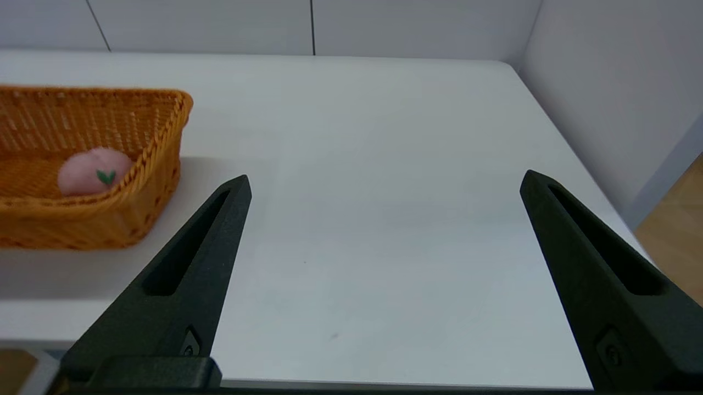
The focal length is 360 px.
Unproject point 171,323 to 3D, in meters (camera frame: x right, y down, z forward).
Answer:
(-0.035, 0.024, 0.069)

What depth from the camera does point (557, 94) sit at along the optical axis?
533 mm

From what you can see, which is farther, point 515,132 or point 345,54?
point 345,54

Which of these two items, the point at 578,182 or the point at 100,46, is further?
the point at 100,46

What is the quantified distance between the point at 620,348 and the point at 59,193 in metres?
0.47

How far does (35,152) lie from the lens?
403 millimetres

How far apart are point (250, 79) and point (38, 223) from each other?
394 millimetres

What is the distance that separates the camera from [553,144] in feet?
1.47

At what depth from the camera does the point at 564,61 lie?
51.7 centimetres

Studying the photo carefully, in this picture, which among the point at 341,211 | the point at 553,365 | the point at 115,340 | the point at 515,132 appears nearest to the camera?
the point at 115,340

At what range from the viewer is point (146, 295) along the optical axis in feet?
0.25

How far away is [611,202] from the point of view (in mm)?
405

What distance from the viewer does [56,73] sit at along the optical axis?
602 mm

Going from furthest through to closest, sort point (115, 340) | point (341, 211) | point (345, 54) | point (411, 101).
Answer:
1. point (345, 54)
2. point (411, 101)
3. point (341, 211)
4. point (115, 340)

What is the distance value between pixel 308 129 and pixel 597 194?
1.134ft

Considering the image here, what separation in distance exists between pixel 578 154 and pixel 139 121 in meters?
0.54

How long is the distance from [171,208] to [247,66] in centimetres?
36.8

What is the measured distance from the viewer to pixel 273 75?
60.0 cm

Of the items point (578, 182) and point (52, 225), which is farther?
point (578, 182)

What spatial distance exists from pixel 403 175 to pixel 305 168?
11.2 cm

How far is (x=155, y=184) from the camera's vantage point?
316 millimetres

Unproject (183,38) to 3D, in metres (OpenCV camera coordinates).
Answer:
(-0.315, -0.303, 0.656)

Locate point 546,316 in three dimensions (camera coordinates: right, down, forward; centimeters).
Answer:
(14.8, 8.9, 27.0)
